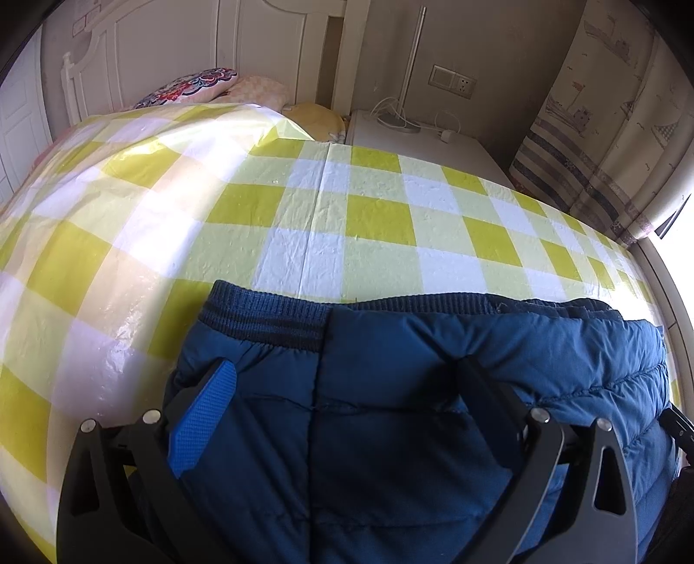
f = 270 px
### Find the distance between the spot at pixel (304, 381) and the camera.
119 millimeters.

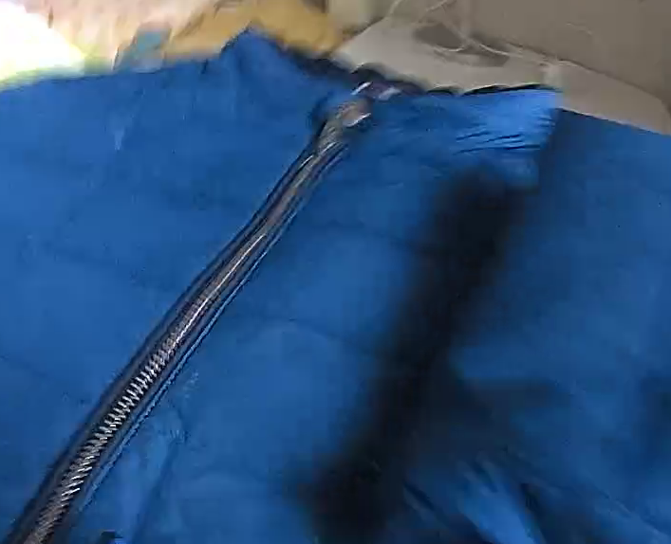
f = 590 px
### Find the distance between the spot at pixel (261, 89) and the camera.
287 millimeters.

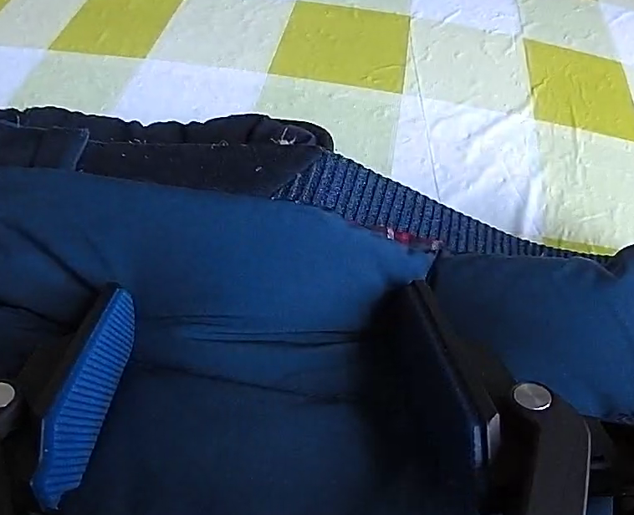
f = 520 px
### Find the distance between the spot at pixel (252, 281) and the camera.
119 millimeters.

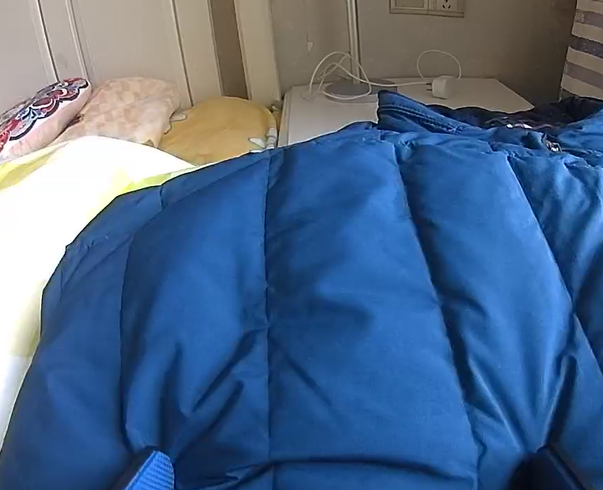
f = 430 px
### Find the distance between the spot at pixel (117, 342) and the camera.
127 millimeters.

